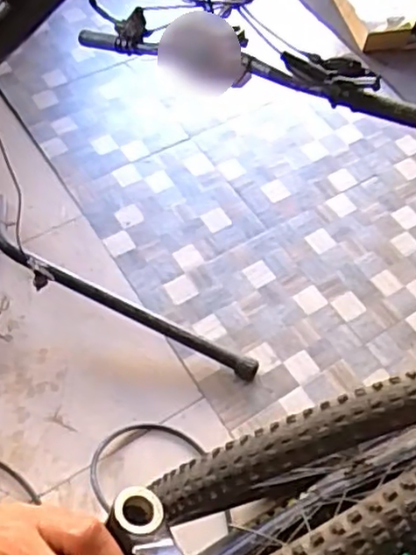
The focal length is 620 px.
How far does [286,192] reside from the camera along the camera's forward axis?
1.731 m

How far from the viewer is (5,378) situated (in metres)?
1.431

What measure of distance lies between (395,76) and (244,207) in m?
0.706

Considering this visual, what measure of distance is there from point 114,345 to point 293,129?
84.8 cm

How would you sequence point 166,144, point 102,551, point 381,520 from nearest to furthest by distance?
point 102,551
point 381,520
point 166,144

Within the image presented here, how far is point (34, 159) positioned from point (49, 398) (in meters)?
0.672

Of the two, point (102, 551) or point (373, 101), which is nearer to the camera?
point (102, 551)

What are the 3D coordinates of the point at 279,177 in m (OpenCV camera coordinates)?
(0.205, -0.287, 1.762)

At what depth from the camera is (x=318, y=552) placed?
66.0 centimetres

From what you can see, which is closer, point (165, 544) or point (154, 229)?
point (165, 544)

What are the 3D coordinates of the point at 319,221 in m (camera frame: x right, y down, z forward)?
(0.304, -0.155, 1.690)

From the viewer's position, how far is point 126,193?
170.3cm

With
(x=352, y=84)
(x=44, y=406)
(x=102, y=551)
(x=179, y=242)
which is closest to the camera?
(x=102, y=551)

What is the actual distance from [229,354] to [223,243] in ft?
1.079

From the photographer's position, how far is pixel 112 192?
1.694m

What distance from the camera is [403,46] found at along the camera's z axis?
1.960 metres

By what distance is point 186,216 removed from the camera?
168.2 centimetres

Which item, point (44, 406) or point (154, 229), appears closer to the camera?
point (44, 406)

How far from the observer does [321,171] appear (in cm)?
177.2

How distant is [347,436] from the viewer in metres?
0.720

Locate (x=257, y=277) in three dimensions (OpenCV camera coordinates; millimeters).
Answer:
(128, -2, 1596)

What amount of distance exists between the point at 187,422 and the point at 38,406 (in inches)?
13.25

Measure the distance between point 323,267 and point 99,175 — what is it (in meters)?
0.662
